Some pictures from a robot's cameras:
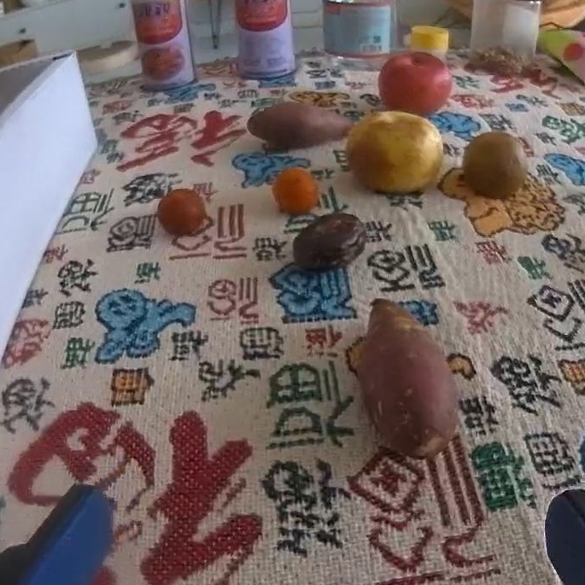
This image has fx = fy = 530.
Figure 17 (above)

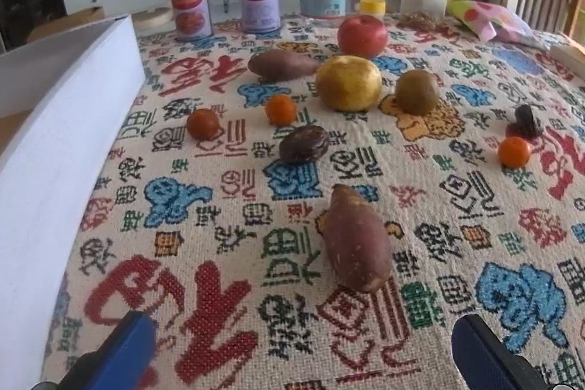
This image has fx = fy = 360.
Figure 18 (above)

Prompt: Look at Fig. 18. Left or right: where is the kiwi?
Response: right

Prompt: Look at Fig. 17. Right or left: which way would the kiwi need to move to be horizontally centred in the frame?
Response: left

